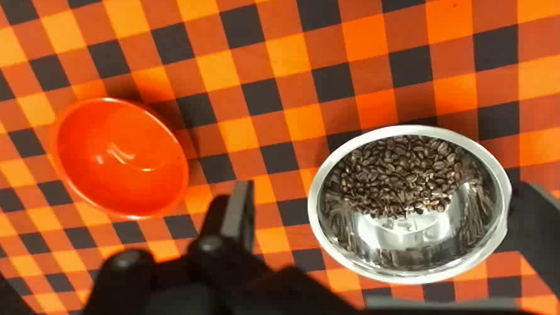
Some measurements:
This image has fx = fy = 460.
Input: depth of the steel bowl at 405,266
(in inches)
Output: 20.5 in
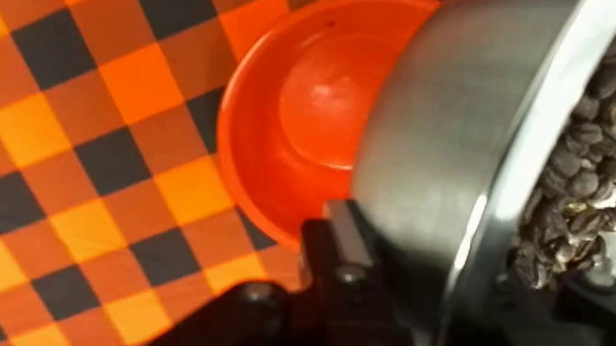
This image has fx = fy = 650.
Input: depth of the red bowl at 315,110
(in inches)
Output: 16.2 in
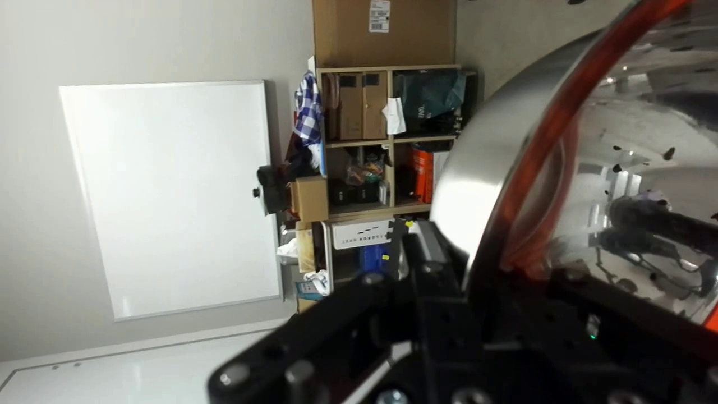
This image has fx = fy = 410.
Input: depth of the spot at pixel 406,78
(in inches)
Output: 92.9 in
